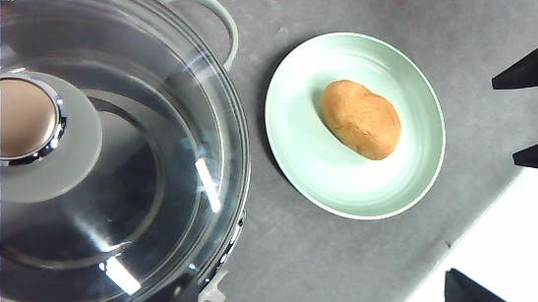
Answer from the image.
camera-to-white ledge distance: 50.5 cm.
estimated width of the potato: 6.1 cm.
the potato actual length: 9.5 cm.
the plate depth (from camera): 46.5 cm.
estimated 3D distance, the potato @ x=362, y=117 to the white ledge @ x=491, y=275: 23.6 cm.
